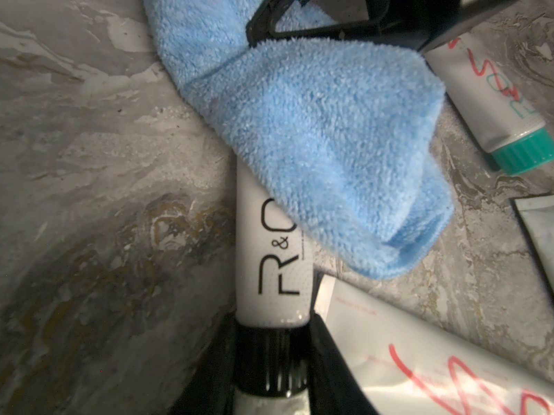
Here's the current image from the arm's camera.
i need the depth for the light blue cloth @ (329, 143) 90 mm
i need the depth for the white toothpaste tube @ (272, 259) 88 mm
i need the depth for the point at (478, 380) 111 mm
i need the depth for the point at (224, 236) 116 mm
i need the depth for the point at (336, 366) 68 mm
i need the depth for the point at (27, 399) 87 mm
